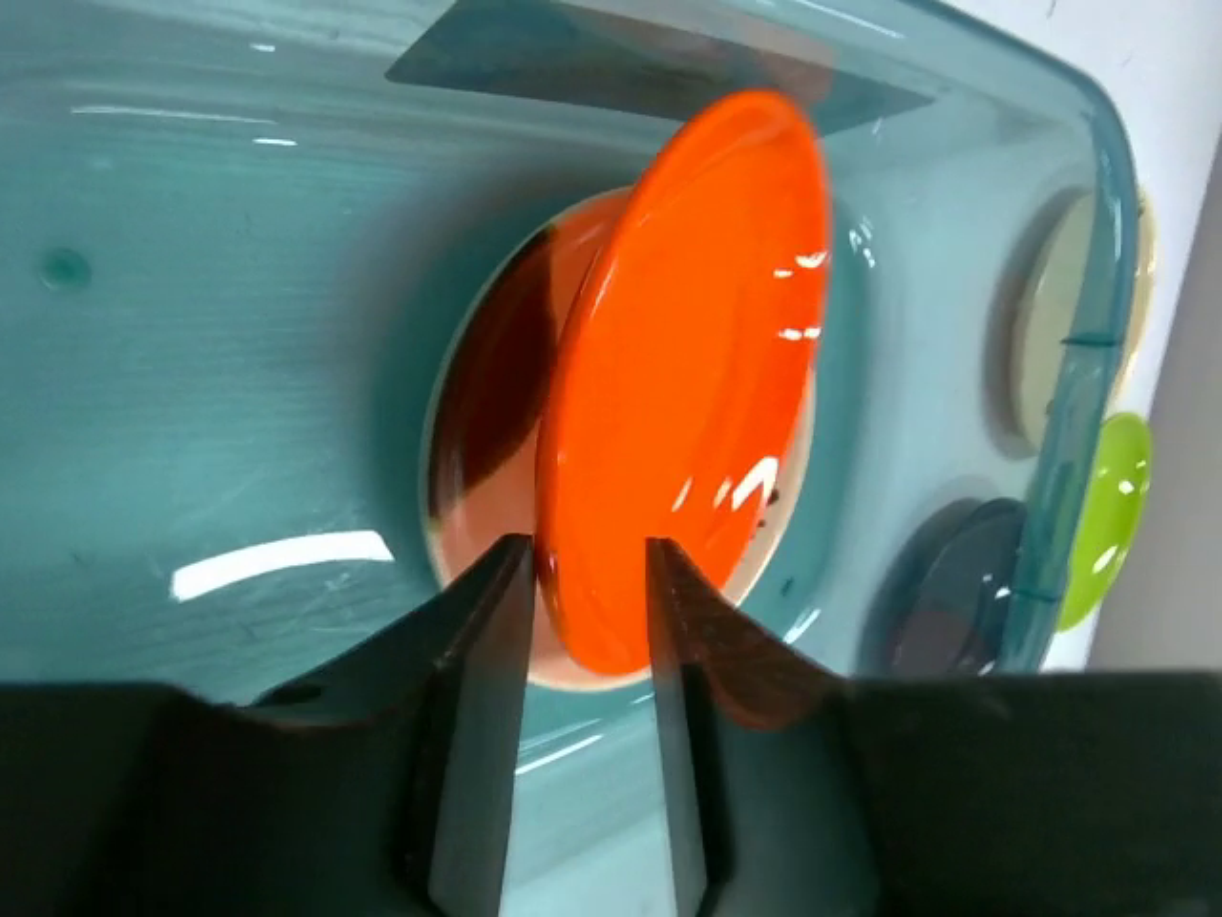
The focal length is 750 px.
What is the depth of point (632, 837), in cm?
30.0
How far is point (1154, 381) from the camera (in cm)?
53.0
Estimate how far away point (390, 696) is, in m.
0.072
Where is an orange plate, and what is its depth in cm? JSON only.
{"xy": [694, 325], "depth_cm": 18.9}
